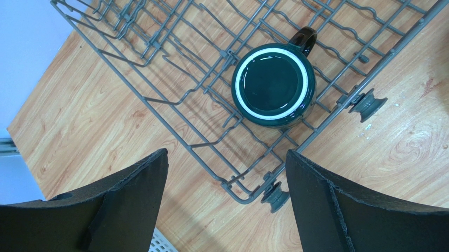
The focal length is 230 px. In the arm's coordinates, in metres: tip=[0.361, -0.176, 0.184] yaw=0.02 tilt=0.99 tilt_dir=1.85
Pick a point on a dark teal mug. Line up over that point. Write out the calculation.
Dark teal mug: at (273, 77)
Where the gripper would land: (273, 150)
Error right in the picture ≈ 0.016 m
Error up in the picture ≈ 0.073 m
Picture right, in the arm's axes = (cos(yaw), sin(yaw)) = (cos(0.02), sin(0.02)) = (1.000, 0.020)
Picture up, in the arm's axes = (-sin(yaw), cos(yaw)) = (-0.020, 1.000)
Move = error right × picture right + error up × picture up = 0.016 × (1.000, 0.020) + 0.073 × (-0.020, 1.000) = (0.015, 0.073) m
Goal = tip + move = (0.361, -0.176) + (0.015, 0.073) = (0.376, -0.103) m
Length of the move = √(0.015² + 0.073²) = 0.075 m
Lined up before the move (within 0.02 m)? 0.075 ≥ 0.02, so no
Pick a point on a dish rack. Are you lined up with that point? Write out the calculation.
Dish rack: at (138, 26)
Where the gripper would land: (273, 150)
Error right in the picture ≈ -0.226 m
Error up in the picture ≈ 0.207 m
Picture right, in the arm's axes = (cos(yaw), sin(yaw)) = (cos(0.02), sin(0.02)) = (1.000, 0.020)
Picture up, in the arm's axes = (-sin(yaw), cos(yaw)) = (-0.020, 1.000)
Move = error right × picture right + error up × picture up = -0.226 × (1.000, 0.020) + 0.207 × (-0.020, 1.000) = (-0.230, 0.202) m
Goal = tip + move = (0.361, -0.176) + (-0.230, 0.202) = (0.131, 0.026) m
Length of the move = √((-0.230)² + 0.202²) = 0.306 m
Lined up (within 0.02 m)? 0.306 ≥ 0.02, so no
